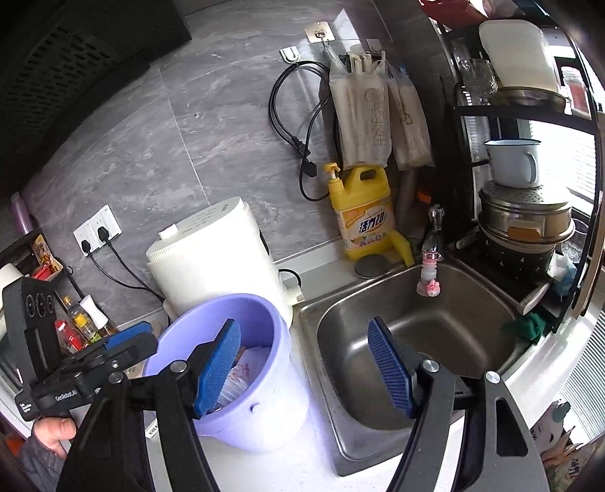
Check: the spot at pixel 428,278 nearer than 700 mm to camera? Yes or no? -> Yes
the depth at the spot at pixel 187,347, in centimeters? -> 29.2
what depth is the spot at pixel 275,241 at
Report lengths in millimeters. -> 579
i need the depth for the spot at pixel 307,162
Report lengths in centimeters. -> 47.9
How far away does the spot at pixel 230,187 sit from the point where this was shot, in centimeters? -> 50.0
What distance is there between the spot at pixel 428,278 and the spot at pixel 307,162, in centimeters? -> 34.3
